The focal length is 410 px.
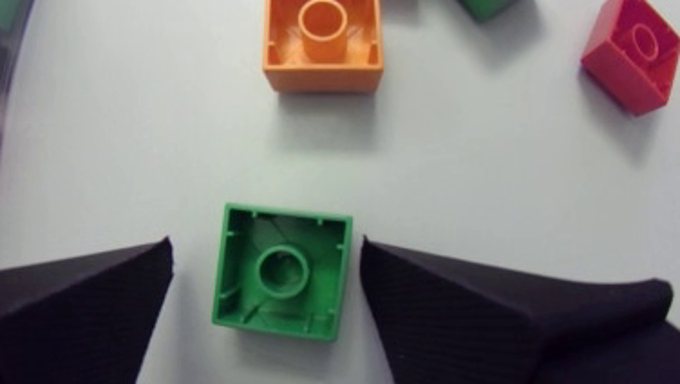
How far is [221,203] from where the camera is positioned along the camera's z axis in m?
0.12

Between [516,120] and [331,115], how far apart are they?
6.1cm

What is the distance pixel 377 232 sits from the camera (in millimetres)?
121

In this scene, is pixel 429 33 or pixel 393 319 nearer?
pixel 393 319

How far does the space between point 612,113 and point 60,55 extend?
0.21 metres

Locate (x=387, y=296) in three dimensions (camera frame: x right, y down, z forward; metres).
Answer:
(0.012, 0.026, 0.100)

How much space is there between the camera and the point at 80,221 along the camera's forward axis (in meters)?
0.12

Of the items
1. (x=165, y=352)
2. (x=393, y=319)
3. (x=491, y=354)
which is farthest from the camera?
(x=165, y=352)

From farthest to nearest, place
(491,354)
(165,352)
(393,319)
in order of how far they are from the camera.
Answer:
(165,352) → (393,319) → (491,354)

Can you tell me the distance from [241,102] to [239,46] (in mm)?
19

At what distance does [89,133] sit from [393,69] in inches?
4.16

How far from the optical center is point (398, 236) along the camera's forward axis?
0.12 m

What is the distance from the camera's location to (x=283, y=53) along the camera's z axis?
110mm

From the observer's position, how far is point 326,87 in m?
0.11

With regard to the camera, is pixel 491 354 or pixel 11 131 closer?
pixel 491 354

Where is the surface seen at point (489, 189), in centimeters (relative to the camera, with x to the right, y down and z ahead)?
(4.7, 0.0, 12.3)

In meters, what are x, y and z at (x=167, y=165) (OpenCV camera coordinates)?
(-0.055, -0.008, 0.122)

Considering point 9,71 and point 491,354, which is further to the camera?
point 9,71

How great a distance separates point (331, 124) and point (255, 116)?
2.4 centimetres

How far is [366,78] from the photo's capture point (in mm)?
107

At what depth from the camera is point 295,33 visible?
11.3 cm

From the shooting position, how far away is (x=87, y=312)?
0.06 meters
